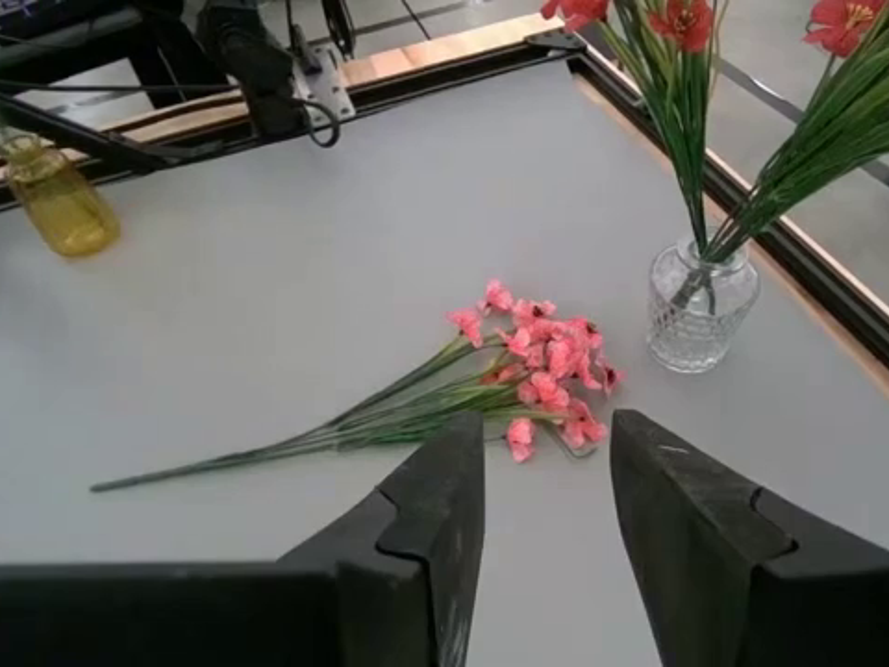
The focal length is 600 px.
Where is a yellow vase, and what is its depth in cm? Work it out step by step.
Pixel: (69, 213)
Endpoints: (30, 218), (80, 175)
Apparent span = sqrt((80 - 30)^2 + (218 - 175)^2) = 66 px
Actual span ≈ 6.3 cm
Distance = focal length * actual span / apparent span = 600 * 6.3 / 66 = 57.3 cm
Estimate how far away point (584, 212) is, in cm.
59.8
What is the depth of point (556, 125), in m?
0.704
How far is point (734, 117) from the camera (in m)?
2.324
